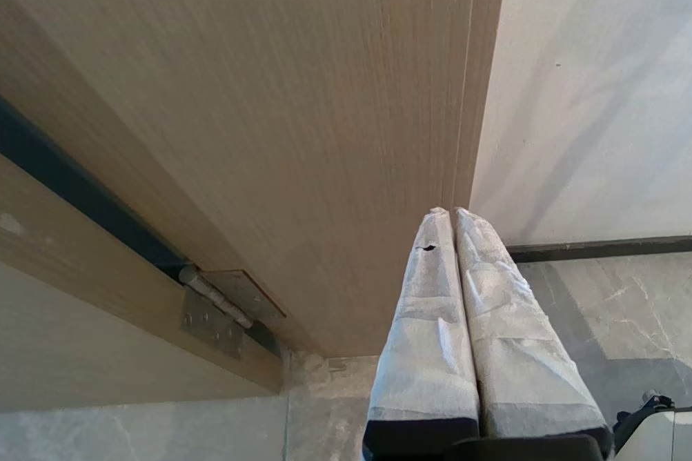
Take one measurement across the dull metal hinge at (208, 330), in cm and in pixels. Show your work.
Real size ≈ 4.0 cm
Edge pixels: (202, 341), (220, 311)
Apparent size = √((220 - 202)² + (341 - 311)²) = 35 px
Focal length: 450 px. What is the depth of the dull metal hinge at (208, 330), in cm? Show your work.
Distance from the camera = focal length × real size / apparent size = 450 × 4.0 / 35 = 51.4 cm
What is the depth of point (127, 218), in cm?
34.3
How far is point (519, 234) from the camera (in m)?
0.74
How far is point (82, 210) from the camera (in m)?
0.31
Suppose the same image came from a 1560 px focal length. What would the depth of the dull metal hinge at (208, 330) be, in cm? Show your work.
Distance from the camera = focal length × real size / apparent size = 1560 × 4.0 / 35 = 178.3 cm
